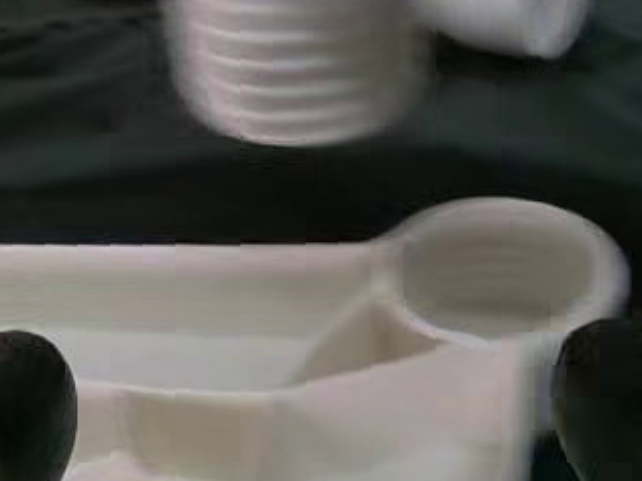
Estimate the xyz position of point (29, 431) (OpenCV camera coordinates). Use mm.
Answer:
(-31, 20, 85)

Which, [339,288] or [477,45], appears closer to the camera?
[339,288]

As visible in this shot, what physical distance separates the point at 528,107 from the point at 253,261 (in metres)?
0.150

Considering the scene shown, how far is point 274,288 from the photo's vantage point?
8.46 inches

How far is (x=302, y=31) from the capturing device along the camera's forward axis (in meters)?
0.166

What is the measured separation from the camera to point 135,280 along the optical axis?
229 millimetres

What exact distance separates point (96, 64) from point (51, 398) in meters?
0.381

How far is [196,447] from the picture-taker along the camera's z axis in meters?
0.180

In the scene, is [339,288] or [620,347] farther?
[339,288]

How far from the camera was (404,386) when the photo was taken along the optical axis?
175 millimetres

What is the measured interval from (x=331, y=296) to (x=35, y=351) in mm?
119

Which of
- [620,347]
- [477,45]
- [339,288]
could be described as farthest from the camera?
[477,45]

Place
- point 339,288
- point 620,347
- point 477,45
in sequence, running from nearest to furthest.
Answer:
point 620,347
point 339,288
point 477,45

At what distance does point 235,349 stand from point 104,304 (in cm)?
4.8

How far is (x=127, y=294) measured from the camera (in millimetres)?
229

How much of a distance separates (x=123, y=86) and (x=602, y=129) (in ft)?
0.751

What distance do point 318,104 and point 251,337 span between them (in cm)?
6.3

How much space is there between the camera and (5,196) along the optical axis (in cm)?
34.2

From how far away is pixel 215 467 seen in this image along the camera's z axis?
0.178 m

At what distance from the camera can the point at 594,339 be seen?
0.097 metres

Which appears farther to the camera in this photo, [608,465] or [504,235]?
[504,235]

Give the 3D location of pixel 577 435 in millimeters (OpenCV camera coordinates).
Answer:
(30, 23, 97)

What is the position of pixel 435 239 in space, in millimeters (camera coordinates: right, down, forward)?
(28, 0, 209)
